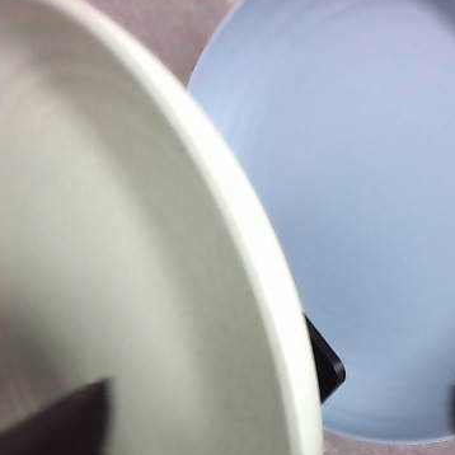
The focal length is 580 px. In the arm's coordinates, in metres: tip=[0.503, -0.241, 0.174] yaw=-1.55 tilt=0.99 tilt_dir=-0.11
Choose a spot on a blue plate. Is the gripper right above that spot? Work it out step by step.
Blue plate: at (428, 127)
Where the gripper would land: (283, 394)
Offset right in the picture ~ 0.064 m
Offset up in the picture ~ 0.129 m
Picture right, in the arm's axes = (cos(yaw), sin(yaw)) = (cos(-1.55), sin(-1.55)) = (0.021, -1.000)
Picture up, in the arm's axes = (-sin(yaw), cos(yaw)) = (1.000, 0.021)
Move = offset right * picture right + offset up * picture up = 0.064 * (0.021, -1.000) + 0.129 * (1.000, 0.021) = (0.130, -0.061) m
New position = tip + move = (0.503, -0.241) + (0.130, -0.061) = (0.633, -0.302) m
Distance to move = sqrt(0.130**2 + (-0.061)**2) = 0.144 m
Lined up (within 0.02 m)? 0.144 >= 0.02, so no
